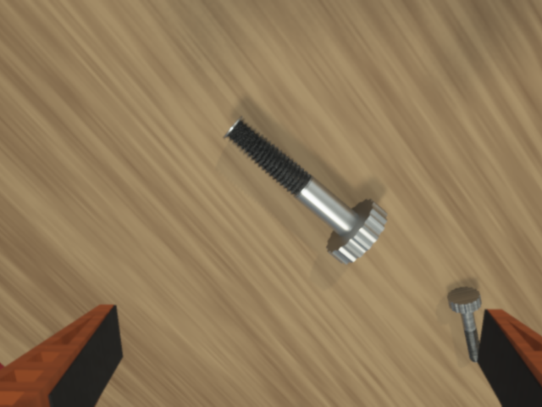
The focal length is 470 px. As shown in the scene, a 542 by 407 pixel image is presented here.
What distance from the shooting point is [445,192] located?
268 mm

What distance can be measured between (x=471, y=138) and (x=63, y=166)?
9.31 inches

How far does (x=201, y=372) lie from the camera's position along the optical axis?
0.329 meters

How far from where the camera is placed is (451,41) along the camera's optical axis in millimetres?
240

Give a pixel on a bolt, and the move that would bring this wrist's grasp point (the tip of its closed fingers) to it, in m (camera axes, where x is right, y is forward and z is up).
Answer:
(315, 196), offset (0.016, 0.114, 0.041)

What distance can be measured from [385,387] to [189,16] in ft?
0.869

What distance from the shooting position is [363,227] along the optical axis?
0.793 feet

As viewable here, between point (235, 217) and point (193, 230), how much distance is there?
1.09 inches

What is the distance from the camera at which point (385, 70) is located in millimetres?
248

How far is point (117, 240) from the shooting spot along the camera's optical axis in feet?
0.979

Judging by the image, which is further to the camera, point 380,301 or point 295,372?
point 295,372

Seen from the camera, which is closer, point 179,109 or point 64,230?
point 179,109

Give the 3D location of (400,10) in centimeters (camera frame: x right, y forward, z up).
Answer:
(6.6, 23.8, 9.9)

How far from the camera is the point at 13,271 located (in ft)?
1.029

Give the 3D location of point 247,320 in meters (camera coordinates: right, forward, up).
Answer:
(-0.015, 0.311, -0.077)

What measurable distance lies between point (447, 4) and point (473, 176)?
9.4cm

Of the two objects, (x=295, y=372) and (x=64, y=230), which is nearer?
(x=64, y=230)

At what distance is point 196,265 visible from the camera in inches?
11.80
